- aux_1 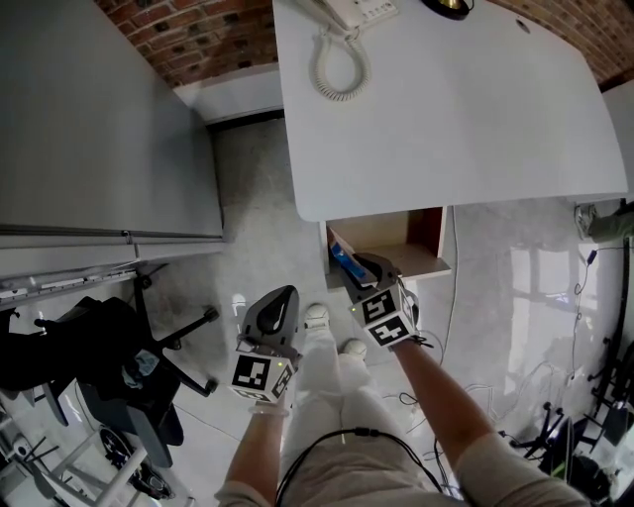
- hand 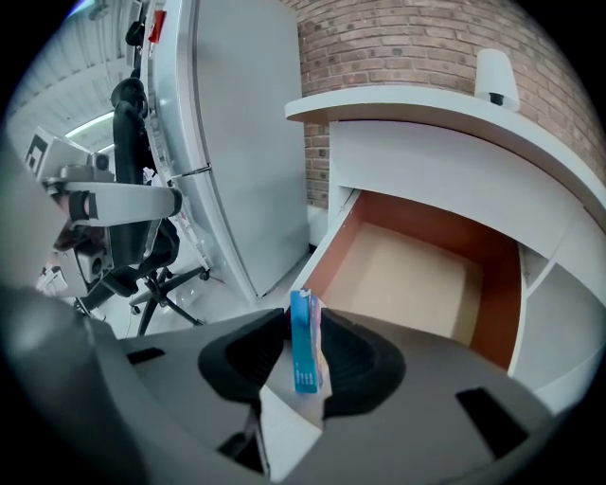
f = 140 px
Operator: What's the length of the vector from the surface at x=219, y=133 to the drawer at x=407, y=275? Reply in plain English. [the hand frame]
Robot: The distance is about 56.6 cm.
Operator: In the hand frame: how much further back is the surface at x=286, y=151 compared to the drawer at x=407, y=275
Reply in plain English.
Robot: 35.0 cm more distance.
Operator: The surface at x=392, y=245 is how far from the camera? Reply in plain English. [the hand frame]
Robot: Around 23.9 cm.
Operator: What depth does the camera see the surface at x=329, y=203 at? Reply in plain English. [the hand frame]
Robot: Around 19.5 cm.
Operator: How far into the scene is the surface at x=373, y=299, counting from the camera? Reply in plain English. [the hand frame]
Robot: Estimated at 19.9 cm.
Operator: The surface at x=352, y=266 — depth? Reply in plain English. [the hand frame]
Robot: Looks like 23.8 cm.
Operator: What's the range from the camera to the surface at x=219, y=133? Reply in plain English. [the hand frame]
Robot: About 31.8 cm.
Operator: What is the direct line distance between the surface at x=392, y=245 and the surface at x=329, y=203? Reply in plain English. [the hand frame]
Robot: Looks like 14.9 cm.
